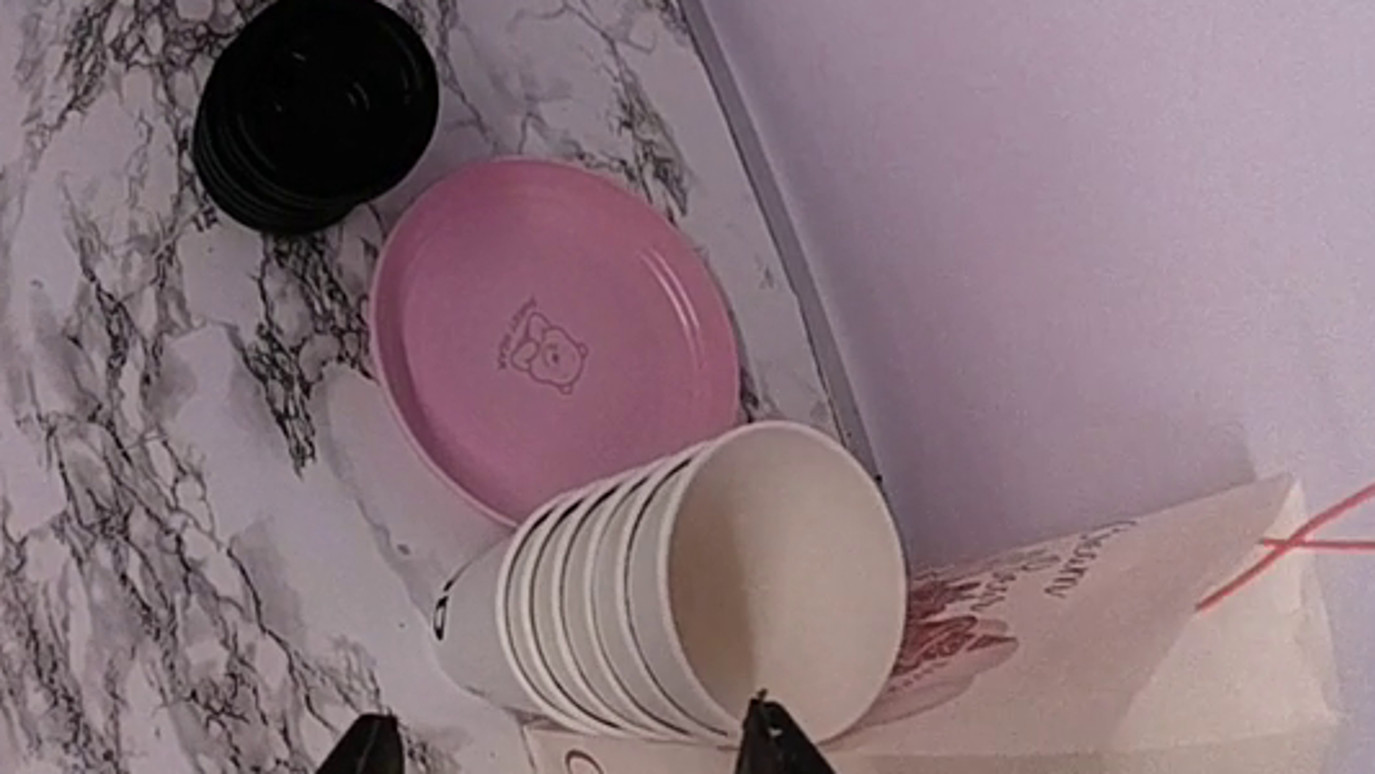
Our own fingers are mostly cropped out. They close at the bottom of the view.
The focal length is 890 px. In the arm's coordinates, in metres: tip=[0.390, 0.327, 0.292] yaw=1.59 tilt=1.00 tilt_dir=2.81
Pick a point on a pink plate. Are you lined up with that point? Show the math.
Pink plate: pixel (550, 326)
Spot straight below the gripper: (241, 708)
Error right in the image ~ 0.137 m
Error up in the image ~ 0.192 m
Image right, in the arm's axes = (cos(yaw), sin(yaw)) = (cos(1.59), sin(1.59)) = (-0.019, 1.000)
Image up, in the arm's axes = (-sin(yaw), cos(yaw)) = (-1.000, -0.019)
Move = error right * image right + error up * image up = 0.137 * (-0.019, 1.000) + 0.192 * (-1.000, -0.019) = (-0.195, 0.133) m
Target = tip + move = (0.390, 0.327) + (-0.195, 0.133) = (0.195, 0.460) m
Distance to move = sqrt((-0.195)**2 + 0.133**2) = 0.236 m
Lined up (within 0.02 m)? 0.236 >= 0.02, so no
